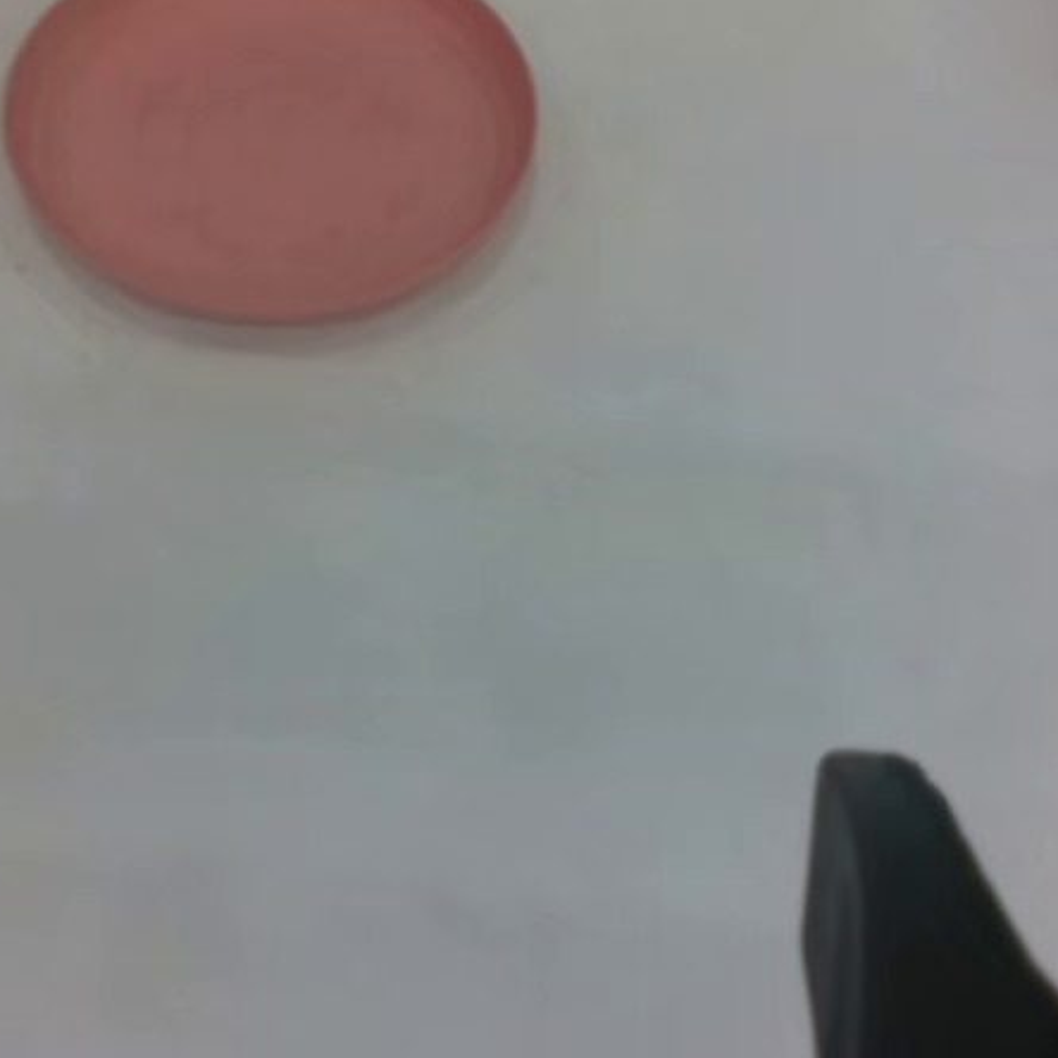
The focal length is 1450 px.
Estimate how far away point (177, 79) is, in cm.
57.9
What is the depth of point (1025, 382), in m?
0.531
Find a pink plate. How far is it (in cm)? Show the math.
Pixel: (275, 127)
Edge pixels: (5, 125), (534, 125)
Size in pixels = 534 - 5 = 529 px
Physical size: about 20.1 cm
Depth = focal length * physical size / size in pixels = 1450 * 20.1 / 529 = 55.1 cm
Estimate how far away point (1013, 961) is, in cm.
9.3
